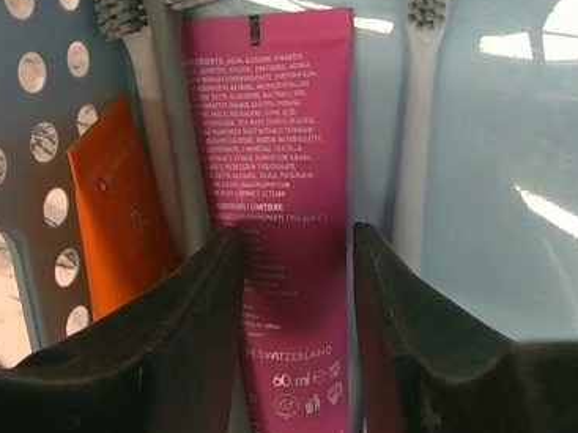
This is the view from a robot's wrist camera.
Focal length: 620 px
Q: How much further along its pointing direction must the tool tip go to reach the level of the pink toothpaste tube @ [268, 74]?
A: Close to 2.8 centimeters.
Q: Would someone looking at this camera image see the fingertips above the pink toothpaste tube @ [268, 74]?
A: No.
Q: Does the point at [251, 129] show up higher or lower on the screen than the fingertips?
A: In the camera image, the point at [251, 129] appears higher than the fingertips.
